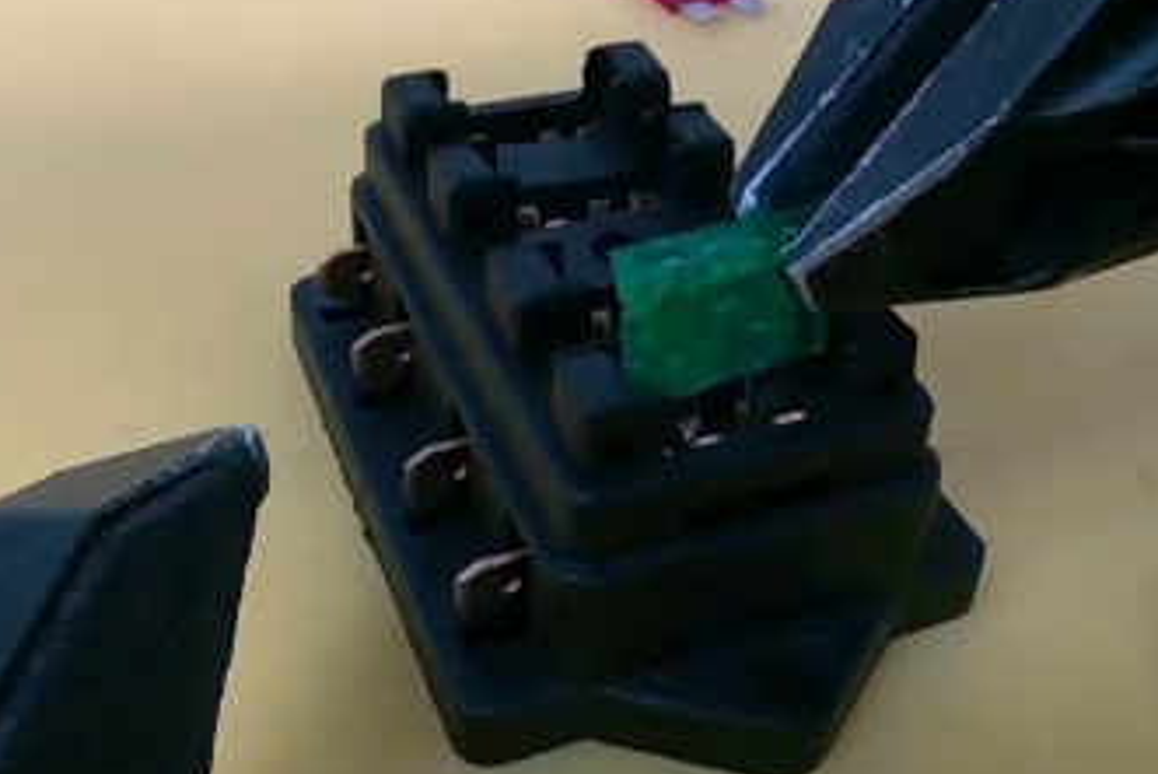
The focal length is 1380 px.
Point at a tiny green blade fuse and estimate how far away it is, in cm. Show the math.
Pixel: (711, 306)
Edges: (620, 330), (789, 285)
Size in pixels = √((789 − 620)² + (330 − 285)²) = 175 px
Real size ≈ 1.3 cm
Depth = focal length × real size / size in pixels = 1380 × 1.3 / 175 = 10.3 cm
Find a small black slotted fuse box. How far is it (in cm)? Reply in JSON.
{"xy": [662, 576], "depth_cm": 11.0}
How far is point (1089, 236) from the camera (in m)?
0.098
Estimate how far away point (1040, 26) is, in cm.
8.7
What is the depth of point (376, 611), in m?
0.131
